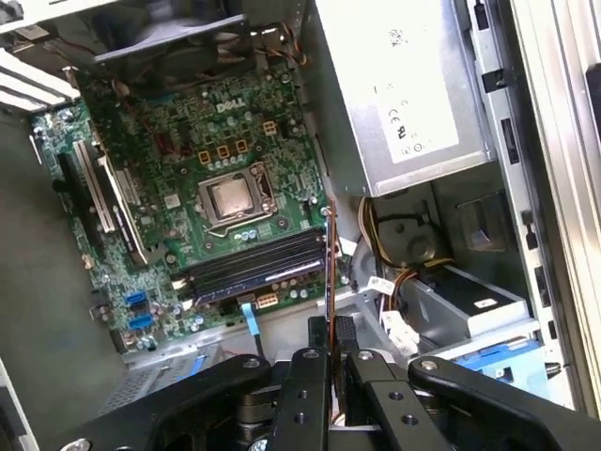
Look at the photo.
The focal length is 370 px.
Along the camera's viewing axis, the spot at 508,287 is 10.2 in out.
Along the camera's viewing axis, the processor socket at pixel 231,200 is 14.0 in out.
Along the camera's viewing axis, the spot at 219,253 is 14.4 in out.
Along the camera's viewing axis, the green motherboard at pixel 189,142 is 13.8 in out.
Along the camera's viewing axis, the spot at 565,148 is 8.3 in out.
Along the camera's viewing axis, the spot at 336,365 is 5.4 in out.
